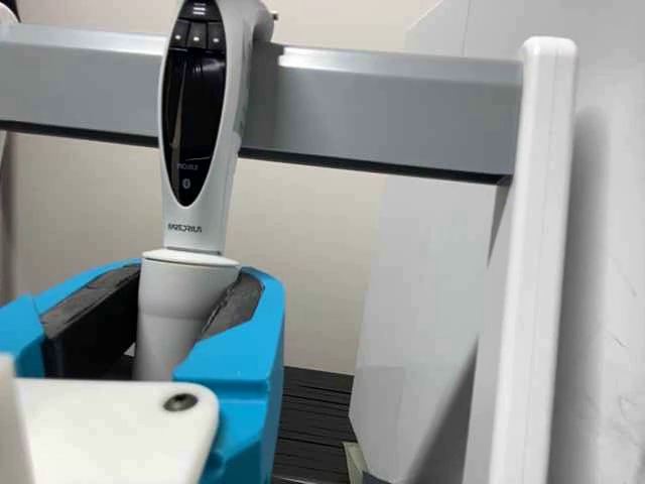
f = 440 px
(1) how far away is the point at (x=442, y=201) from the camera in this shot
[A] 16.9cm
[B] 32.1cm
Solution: B
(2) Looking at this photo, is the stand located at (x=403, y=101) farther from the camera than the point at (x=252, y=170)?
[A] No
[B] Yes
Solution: A
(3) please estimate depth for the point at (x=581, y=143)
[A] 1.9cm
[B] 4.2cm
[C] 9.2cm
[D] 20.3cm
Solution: D
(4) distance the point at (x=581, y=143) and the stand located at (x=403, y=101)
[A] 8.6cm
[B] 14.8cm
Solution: A
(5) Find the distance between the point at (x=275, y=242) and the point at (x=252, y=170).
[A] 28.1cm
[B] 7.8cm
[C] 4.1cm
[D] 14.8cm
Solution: D
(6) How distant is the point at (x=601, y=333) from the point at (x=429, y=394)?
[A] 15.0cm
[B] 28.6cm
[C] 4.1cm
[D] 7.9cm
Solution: A
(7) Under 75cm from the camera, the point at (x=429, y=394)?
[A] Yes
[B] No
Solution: A
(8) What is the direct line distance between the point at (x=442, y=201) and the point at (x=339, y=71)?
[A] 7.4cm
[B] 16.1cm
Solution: B
